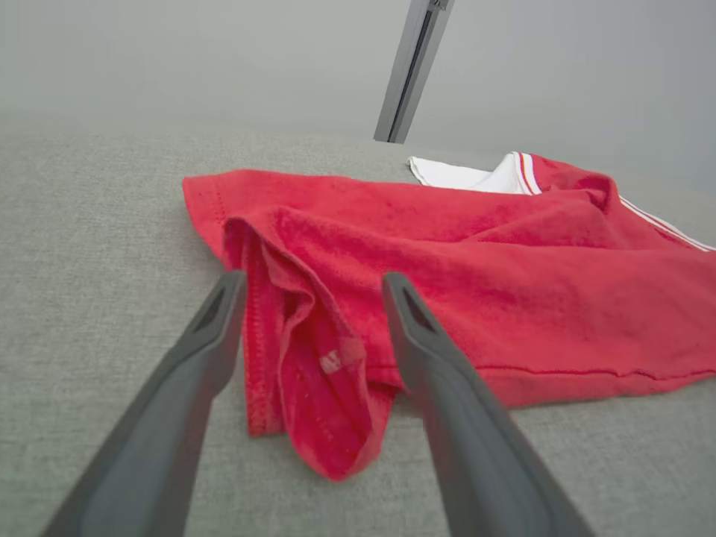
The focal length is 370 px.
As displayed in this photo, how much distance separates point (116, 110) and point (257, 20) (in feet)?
0.918

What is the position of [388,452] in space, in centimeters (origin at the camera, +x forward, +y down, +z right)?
(13.8, 6.8, 1.1)

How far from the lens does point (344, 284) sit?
14.8 centimetres

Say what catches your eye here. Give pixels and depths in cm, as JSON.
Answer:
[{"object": "bunched red hem", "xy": [313, 373], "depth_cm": 13.5}]

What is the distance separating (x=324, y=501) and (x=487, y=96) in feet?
2.377

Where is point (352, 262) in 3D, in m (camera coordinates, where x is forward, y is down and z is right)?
(0.156, -0.002, -0.002)

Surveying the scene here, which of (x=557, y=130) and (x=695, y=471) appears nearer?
(x=695, y=471)

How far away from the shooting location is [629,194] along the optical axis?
0.387 meters

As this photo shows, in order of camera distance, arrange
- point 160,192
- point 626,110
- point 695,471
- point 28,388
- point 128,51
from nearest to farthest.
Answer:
point 28,388 → point 695,471 → point 160,192 → point 128,51 → point 626,110

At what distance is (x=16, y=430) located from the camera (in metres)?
0.110

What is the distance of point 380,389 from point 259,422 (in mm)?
47

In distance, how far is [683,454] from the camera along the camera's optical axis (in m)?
0.168

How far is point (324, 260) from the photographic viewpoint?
0.483 feet

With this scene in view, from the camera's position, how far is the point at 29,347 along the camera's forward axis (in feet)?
0.426

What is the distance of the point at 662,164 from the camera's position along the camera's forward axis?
0.826m

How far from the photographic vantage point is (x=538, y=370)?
163 mm

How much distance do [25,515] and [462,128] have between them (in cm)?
76.9
